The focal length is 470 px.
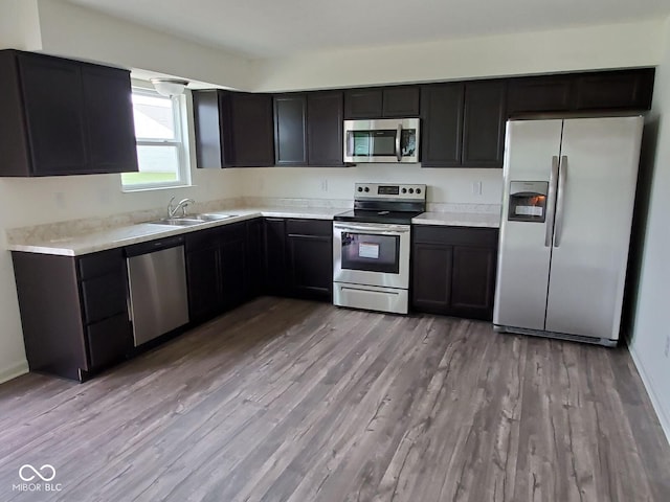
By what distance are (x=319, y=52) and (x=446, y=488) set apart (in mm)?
3846

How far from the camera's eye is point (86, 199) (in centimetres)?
371

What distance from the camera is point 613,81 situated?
3.71 metres

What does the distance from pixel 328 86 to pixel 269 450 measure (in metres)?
3.39

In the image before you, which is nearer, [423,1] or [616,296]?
[423,1]

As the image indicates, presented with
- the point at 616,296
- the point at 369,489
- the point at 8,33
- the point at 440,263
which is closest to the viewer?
the point at 369,489

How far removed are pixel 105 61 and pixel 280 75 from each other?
1863 mm

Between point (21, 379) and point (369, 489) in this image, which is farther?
point (21, 379)

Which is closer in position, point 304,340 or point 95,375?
point 95,375

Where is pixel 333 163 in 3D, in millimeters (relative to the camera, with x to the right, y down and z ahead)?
(-16, -894, 4809)

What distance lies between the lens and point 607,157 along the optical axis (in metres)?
3.43

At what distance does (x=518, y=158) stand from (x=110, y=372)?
3.43m

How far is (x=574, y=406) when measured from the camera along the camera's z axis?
9.38 ft

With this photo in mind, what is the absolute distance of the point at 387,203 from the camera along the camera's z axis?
495 cm

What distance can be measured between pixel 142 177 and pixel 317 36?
6.56 feet

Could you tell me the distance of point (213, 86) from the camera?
4516mm

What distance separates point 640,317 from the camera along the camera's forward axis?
345cm

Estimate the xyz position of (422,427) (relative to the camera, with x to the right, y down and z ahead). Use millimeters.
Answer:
(494, 997, 2656)

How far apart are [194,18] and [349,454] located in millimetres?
3031

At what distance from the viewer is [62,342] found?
126 inches

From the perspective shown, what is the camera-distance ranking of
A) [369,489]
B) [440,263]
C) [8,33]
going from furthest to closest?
1. [440,263]
2. [8,33]
3. [369,489]

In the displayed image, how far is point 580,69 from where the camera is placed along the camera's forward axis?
370 centimetres

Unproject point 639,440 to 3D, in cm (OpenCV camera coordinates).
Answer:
(162, 101, 251)
